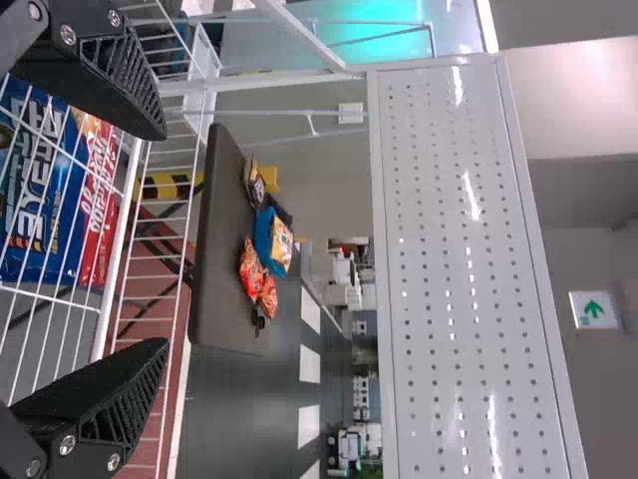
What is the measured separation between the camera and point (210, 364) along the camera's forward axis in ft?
9.744

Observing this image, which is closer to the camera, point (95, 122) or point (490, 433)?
point (490, 433)

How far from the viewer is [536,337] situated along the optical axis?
0.406 metres

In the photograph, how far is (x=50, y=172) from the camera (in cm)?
46.2

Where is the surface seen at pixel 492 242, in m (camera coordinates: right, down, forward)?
(0.194, 0.007, 0.450)

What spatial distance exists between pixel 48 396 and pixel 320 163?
5.872ft

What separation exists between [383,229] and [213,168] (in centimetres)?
98.7

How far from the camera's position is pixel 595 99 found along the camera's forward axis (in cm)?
168.8

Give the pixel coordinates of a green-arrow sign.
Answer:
(595, 309)

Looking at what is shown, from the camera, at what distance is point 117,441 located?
127mm

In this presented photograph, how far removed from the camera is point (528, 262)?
43.5cm

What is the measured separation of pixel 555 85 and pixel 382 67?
1592mm

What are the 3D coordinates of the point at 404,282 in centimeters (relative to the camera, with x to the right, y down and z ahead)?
(9.2, 5.2, 44.9)

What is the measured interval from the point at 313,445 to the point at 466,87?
701.5cm

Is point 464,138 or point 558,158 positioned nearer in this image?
point 464,138

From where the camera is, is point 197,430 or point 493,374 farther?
point 197,430

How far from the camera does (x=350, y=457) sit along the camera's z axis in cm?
795.3

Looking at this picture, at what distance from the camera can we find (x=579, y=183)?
1.823m
